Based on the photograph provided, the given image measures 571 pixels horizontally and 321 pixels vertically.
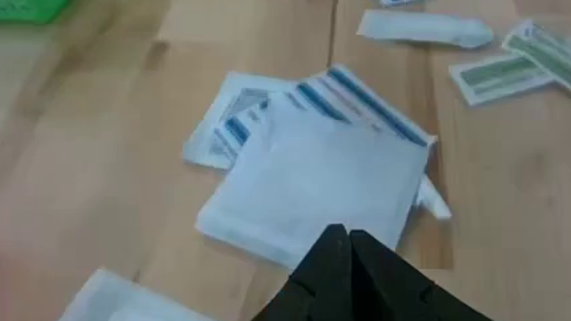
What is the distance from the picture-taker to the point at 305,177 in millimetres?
151

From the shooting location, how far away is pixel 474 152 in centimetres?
15.1

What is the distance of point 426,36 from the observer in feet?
0.64

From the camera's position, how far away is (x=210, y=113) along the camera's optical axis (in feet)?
0.58

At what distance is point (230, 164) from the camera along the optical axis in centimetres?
16.0

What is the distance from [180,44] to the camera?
0.21 m

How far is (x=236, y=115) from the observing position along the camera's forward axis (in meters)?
0.17

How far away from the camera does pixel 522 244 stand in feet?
0.42

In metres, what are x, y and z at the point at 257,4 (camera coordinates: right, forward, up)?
(-0.014, 0.225, 0.080)

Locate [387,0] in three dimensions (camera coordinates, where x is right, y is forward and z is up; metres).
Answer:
(0.052, 0.215, 0.080)

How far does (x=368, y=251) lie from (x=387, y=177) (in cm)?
6.2

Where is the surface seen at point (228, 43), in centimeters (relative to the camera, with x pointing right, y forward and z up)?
(-2.7, 20.7, 5.5)

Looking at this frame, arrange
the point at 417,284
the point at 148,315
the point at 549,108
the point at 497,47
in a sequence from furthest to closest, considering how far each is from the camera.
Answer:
the point at 497,47
the point at 549,108
the point at 148,315
the point at 417,284

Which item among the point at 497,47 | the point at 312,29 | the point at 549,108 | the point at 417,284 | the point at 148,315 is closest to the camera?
the point at 417,284

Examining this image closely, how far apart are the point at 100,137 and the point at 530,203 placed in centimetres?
16.1

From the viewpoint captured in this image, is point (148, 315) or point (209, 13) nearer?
point (148, 315)

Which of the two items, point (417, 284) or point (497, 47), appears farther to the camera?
point (497, 47)

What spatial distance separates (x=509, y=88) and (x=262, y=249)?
11.7cm

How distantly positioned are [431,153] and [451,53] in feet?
0.19

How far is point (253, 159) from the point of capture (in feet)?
0.52

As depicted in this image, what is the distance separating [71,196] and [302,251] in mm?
87

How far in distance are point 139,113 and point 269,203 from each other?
0.242 feet

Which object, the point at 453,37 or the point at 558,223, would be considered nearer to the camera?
the point at 558,223
